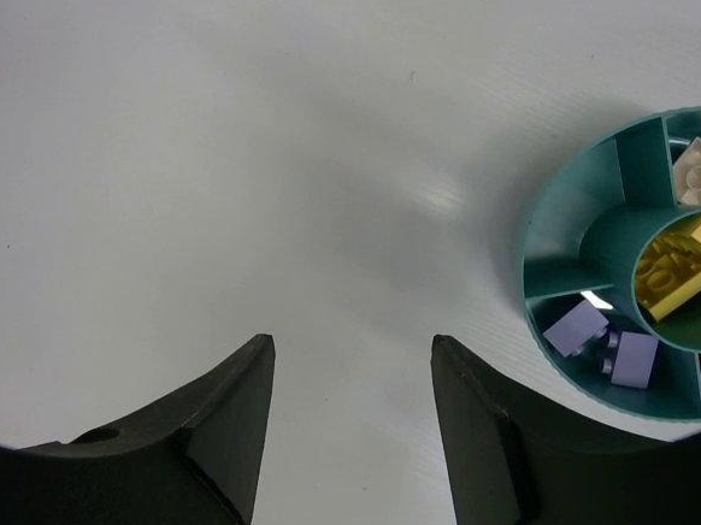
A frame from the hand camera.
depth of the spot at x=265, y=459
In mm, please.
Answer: 386
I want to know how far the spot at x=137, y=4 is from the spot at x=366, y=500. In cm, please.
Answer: 42.0
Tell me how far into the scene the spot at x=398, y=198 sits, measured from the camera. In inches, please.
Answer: 13.2
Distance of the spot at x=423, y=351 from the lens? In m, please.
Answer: 0.345
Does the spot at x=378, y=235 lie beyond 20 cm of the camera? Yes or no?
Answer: yes
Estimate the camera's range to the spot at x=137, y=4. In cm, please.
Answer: 36.0
